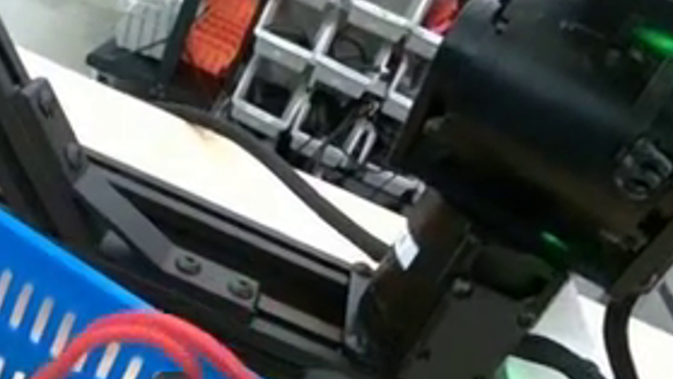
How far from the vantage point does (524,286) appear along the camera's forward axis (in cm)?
26.2

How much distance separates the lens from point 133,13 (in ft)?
7.258

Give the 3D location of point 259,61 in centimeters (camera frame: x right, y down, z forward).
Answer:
(-18.2, -29.0, 182.3)

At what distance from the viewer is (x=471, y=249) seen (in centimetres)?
25.6

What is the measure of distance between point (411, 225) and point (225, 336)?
0.244 feet

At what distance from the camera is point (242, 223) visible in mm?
317

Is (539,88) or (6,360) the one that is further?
(539,88)

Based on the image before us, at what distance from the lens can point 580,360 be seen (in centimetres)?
27.3

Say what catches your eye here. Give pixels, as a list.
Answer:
- red rubber band (114,334)

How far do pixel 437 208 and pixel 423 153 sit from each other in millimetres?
20

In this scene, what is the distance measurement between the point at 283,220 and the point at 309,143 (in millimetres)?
1490

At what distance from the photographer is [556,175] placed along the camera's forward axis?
234mm

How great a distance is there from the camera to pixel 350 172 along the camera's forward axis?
73.16 inches

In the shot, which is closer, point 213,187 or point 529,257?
point 529,257

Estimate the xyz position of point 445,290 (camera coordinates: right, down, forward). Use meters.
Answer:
(0.033, 0.033, 0.261)

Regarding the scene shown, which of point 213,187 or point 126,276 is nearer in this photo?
point 126,276

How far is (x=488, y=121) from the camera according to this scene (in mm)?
235
